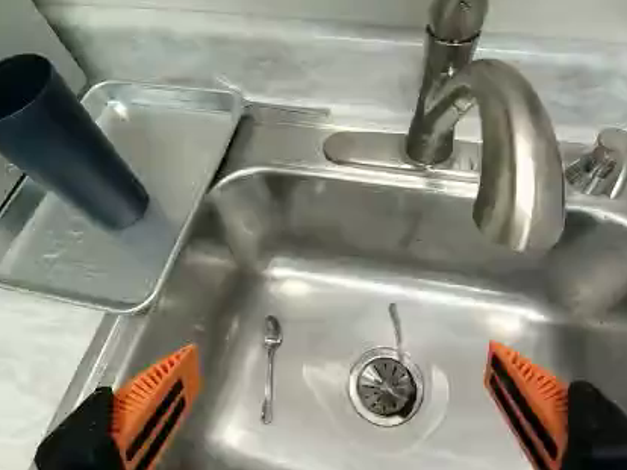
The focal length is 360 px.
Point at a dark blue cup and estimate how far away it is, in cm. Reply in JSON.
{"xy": [84, 164], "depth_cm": 35.0}
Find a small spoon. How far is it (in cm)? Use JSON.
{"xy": [270, 360], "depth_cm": 56.5}
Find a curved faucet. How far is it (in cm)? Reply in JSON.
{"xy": [524, 158], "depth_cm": 20.1}
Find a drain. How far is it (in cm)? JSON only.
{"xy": [386, 387], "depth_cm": 54.8}
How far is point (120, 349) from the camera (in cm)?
37.2
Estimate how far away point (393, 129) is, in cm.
47.6
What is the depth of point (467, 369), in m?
0.55
